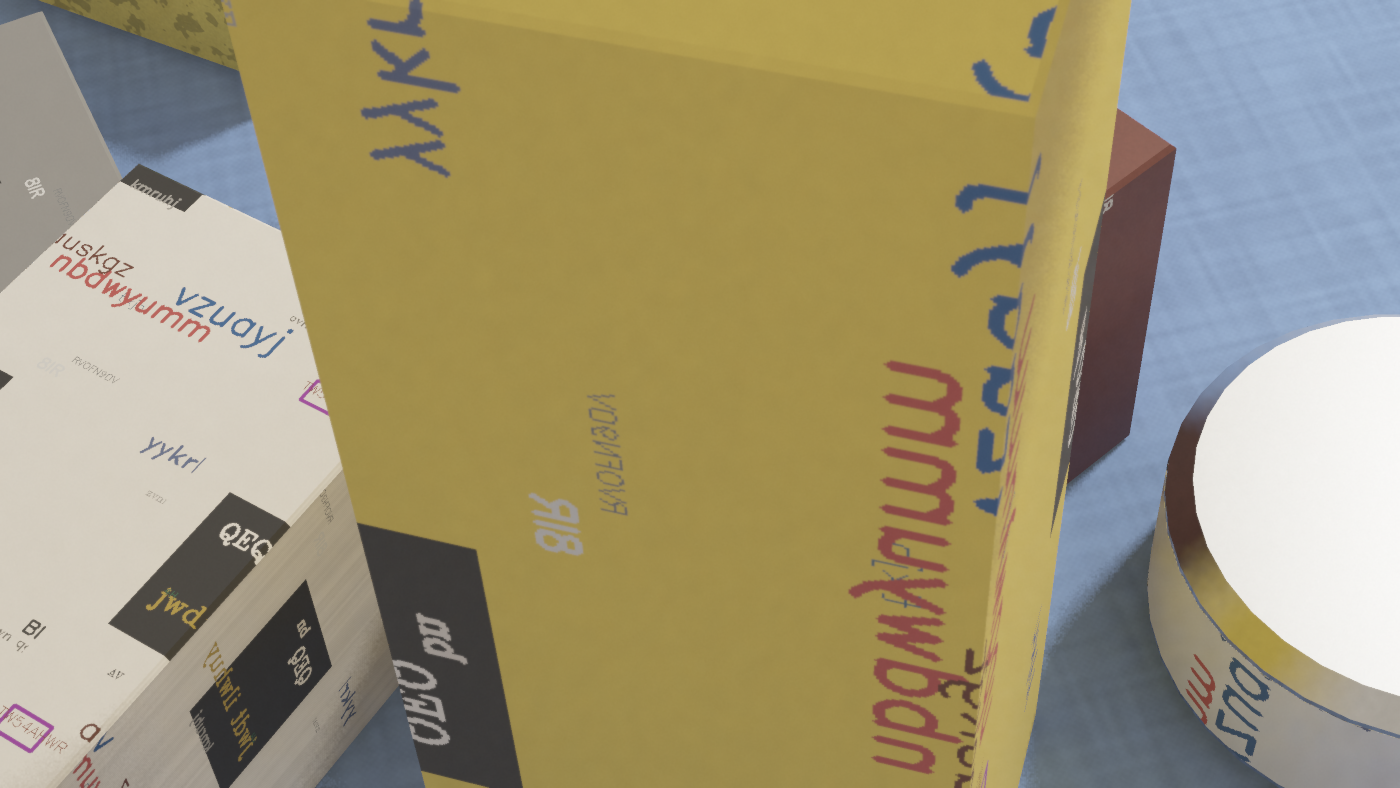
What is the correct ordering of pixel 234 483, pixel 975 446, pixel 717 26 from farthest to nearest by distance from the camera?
pixel 234 483
pixel 975 446
pixel 717 26

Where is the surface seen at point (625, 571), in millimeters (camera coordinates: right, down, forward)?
(-8, 19, 257)

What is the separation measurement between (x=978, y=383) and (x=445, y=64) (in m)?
0.056

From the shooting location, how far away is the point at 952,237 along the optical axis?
20.2cm

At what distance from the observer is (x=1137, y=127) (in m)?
0.372

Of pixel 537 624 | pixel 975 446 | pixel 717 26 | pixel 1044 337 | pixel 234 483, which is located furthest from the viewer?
pixel 234 483

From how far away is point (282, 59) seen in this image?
20.9 centimetres

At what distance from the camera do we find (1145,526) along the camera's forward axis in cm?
41.5

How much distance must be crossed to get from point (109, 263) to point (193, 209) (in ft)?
0.055

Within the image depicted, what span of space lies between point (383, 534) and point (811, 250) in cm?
7.9

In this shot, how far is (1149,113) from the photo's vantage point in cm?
48.0

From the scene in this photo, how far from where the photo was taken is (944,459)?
8.88 inches

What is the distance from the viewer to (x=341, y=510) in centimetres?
35.7

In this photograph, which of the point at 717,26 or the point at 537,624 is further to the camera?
the point at 537,624

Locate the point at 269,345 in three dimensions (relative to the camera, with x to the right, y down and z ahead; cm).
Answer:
(-6.7, -0.8, 36.7)

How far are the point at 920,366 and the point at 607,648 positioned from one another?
0.232 feet

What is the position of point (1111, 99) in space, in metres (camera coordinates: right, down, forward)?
(0.047, -0.034, 0.270)

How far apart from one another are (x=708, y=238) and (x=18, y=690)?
162 mm

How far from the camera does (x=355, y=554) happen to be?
36.7 centimetres

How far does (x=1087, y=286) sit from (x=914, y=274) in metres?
0.095

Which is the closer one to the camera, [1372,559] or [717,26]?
[717,26]

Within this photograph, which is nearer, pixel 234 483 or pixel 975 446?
pixel 975 446

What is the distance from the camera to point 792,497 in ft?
0.779
